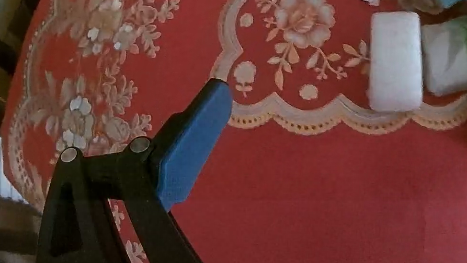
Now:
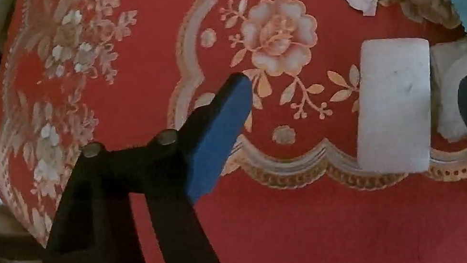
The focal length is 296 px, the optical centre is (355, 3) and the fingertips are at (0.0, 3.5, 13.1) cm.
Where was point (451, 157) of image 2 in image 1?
[439, 110]
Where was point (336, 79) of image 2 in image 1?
[349, 50]
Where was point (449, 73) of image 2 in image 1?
[434, 44]
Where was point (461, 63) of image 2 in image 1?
[442, 37]
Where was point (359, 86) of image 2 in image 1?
[367, 56]
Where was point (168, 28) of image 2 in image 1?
[210, 13]
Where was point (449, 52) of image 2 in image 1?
[435, 30]
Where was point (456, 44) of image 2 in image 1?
[440, 25]
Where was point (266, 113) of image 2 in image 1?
[295, 76]
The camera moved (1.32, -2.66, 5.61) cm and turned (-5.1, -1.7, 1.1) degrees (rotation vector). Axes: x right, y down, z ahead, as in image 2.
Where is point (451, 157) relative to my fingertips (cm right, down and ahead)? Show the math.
In image 1: (439, 110)
Lens distortion: too large to triangulate
Depth by eye ≈ 13.6 cm
Right of the camera ≈ 5.1 cm
Down from the camera ≈ 8.2 cm
From the fingertips = (right, down, depth) - fingertips = (5.1, 8.2, 13.6) - (0.0, 3.5, 13.1) = (5.1, 4.7, 0.5) cm
If I closed now, would that point be between the fingertips? no
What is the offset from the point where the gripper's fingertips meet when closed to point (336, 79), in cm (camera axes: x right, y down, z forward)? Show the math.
In image 1: (349, 50)
Lens distortion: small
Without the rotation = (349, 50) rotated by (5.1, 1.7, -1.1) degrees = (358, 23)
Shift in y = 23 - 79 = -56 px
Pixels from centre = 23 - 3 = 20 px
Depth = (focal length · move down - pixels from centre · move ahead) / shift = (296 · (-2.66) - 20 · 5.61) / (-56) = (-787.36 - 112.2) / (-56) = -899.56 / (-56) = 16.1 cm
Right of the camera ≈ -1.1 cm
Down from the camera ≈ 4.3 cm
From the fingertips = (right, down, depth) - fingertips = (-1.1, 4.3, 16.1) - (0.0, 3.5, 13.1) = (-1.1, 0.8, 3.0) cm
If I closed now, would that point be between the fingertips? no
